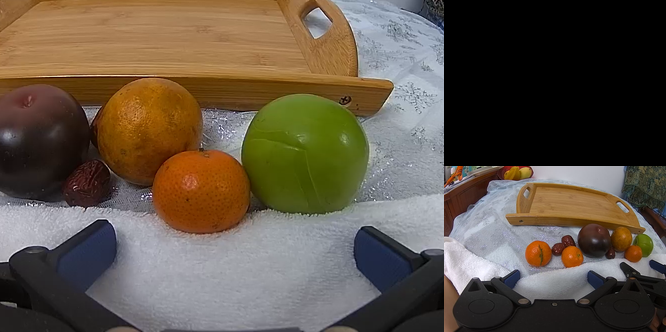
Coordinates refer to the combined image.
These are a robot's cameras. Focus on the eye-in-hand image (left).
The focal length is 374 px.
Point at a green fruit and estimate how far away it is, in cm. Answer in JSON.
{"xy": [305, 153], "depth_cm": 14.7}
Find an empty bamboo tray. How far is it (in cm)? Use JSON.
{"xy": [148, 31], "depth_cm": 31.9}
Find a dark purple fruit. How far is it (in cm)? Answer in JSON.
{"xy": [32, 141], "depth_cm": 15.7}
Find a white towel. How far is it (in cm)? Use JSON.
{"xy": [238, 271], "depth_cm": 13.6}
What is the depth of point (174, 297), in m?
0.125
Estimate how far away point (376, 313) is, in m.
0.063
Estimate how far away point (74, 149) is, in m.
0.171
